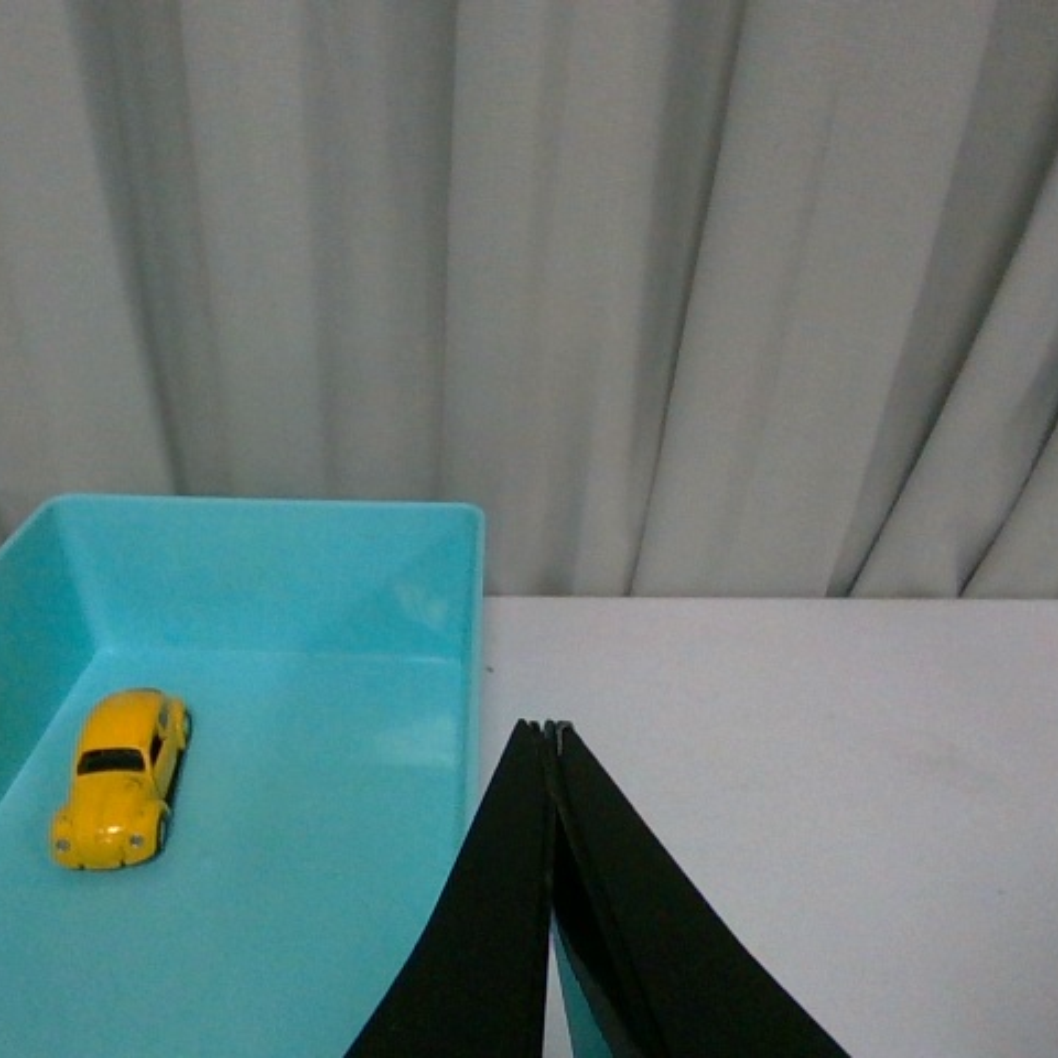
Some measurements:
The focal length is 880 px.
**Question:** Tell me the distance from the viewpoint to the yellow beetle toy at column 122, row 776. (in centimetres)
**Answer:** Approximately 39.2 cm.

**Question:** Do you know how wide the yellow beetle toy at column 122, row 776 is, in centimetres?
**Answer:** The yellow beetle toy at column 122, row 776: about 4.5 cm.

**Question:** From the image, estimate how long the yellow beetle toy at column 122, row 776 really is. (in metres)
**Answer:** close to 0.090 m

